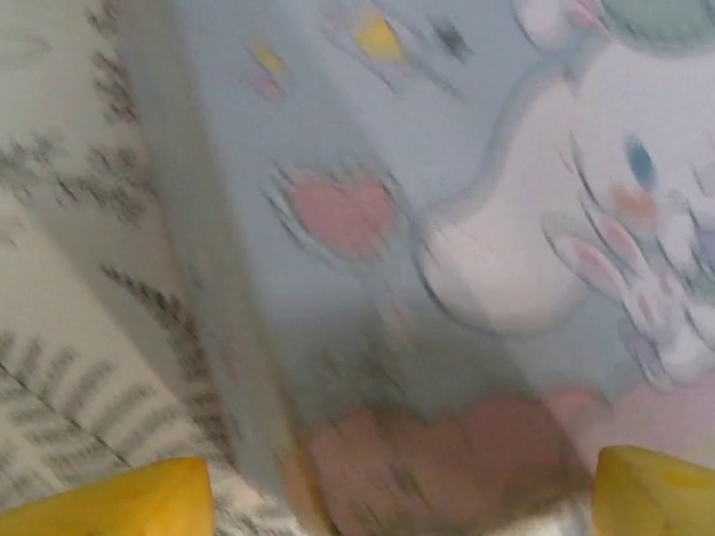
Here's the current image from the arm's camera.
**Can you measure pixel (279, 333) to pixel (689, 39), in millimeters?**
About 93 millimeters.

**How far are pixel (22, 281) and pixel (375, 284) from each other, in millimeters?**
About 94 millimeters.

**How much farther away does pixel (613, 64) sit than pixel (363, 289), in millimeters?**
About 23 millimeters.

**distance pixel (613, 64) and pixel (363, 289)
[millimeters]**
About 61 millimeters.

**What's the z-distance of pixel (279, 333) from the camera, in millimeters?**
About 79 millimeters.

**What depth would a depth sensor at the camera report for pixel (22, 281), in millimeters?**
About 142 millimeters.

